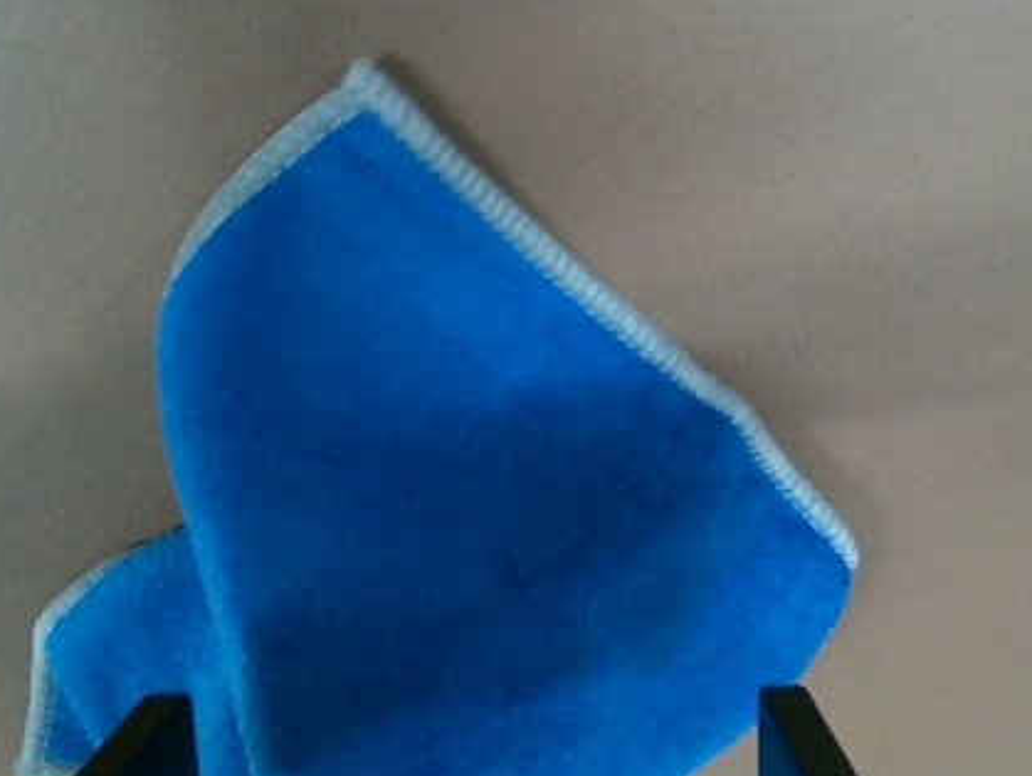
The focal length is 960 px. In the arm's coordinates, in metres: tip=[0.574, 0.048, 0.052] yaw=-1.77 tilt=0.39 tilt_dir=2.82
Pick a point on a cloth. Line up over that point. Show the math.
Cloth: at (492, 567)
Going straight down, the gripper lands at: (480, 702)
Offset right in the image ≈ 0.000 m
Offset up in the image ≈ 0.011 m
Image right, in the arm's axes = (cos(yaw), sin(yaw)) = (cos(-1.77), sin(-1.77)) = (-0.198, -0.980)
Image up, in the arm's axes = (-sin(yaw), cos(yaw)) = (0.980, -0.198)
Move = offset right × image right + offset up × image up = 0.000 × (-0.198, -0.980) + 0.011 × (0.980, -0.198) = (0.011, -0.002) m
Target = tip + move = (0.574, 0.048) + (0.011, -0.002) = (0.585, 0.046) m
Distance to move = √(0.011² + (-0.002)²) = 0.011 m
Already lined up (within 0.02 m)? 0.011 < 0.02, so yes
